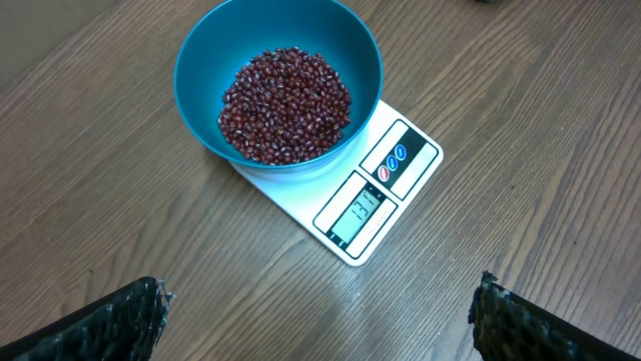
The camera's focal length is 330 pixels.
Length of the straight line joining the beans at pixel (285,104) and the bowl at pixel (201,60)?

8.2 cm

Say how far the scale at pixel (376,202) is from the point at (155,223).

22.1 cm

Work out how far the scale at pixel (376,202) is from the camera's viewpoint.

31.4 cm

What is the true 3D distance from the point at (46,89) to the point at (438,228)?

46.4 cm

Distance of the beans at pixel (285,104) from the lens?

30.4 cm

